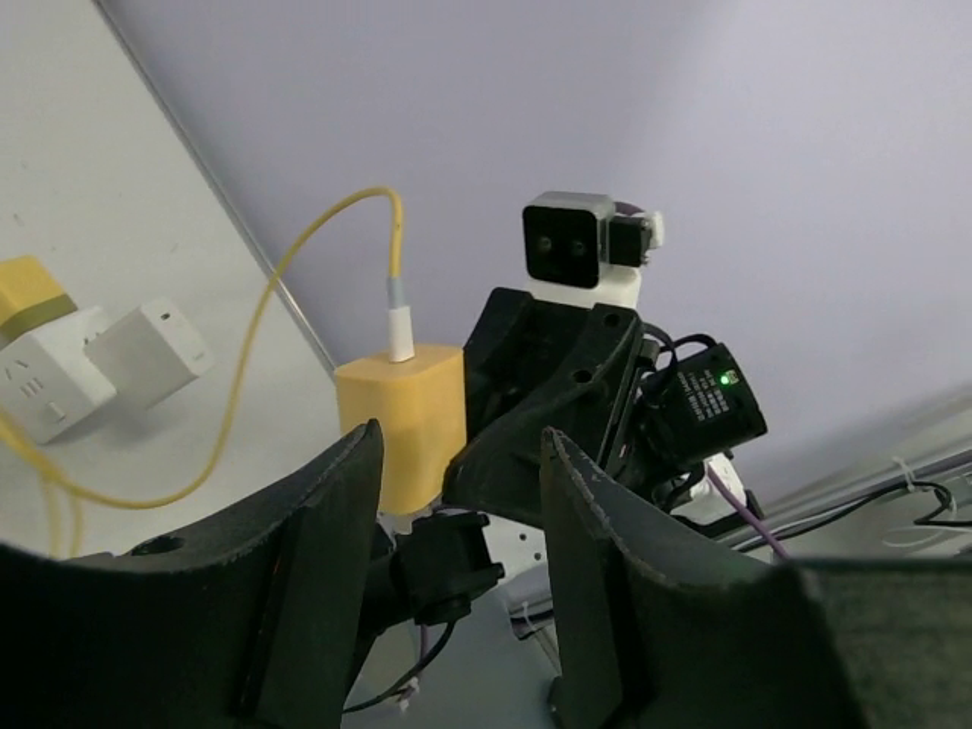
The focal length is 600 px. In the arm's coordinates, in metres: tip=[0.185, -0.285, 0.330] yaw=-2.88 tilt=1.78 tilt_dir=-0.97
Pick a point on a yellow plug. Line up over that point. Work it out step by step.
Yellow plug: pixel (416, 395)
Where the gripper would land: left of the picture
Error right in the picture: about -0.006 m, ignoring height (the point only appears right of the landing spot because of the viewpoint)
Error up in the picture: about 0.022 m
Picture right, in the arm's axes = (cos(yaw), sin(yaw)) = (cos(-2.88), sin(-2.88)) = (-0.966, -0.259)
Picture up, in the arm's axes = (-sin(yaw), cos(yaw)) = (0.259, -0.966)
Move = error right * picture right + error up * picture up = -0.006 * (-0.966, -0.259) + 0.022 * (0.259, -0.966) = (0.011, -0.020) m
Goal = tip + move = (0.185, -0.285) + (0.011, -0.020) = (0.196, -0.305) m
Distance to move = sqrt(0.011^2 + (-0.020)^2) = 0.023 m
Lined up to begin with (within 0.02 m)? 0.023 >= 0.02, so no
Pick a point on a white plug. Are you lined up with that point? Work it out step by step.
White plug: pixel (149, 353)
Where the gripper would land: left of the picture
Error right in the picture: about -0.047 m, ignoring height (the point only appears right of the landing spot because of the viewpoint)
Error up in the picture: about 0.201 m
Picture right, in the arm's axes = (cos(yaw), sin(yaw)) = (cos(-2.88), sin(-2.88)) = (-0.966, -0.259)
Picture up, in the arm's axes = (-sin(yaw), cos(yaw)) = (0.259, -0.966)
Move = error right * picture right + error up * picture up = -0.047 * (-0.966, -0.259) + 0.201 * (0.259, -0.966) = (0.097, -0.182) m
Goal = tip + move = (0.185, -0.285) + (0.097, -0.182) = (0.282, -0.467) m
Distance to move = sqrt(0.097^2 + (-0.182)^2) = 0.206 m
Lined up (within 0.02 m)? 0.206 >= 0.02, so no
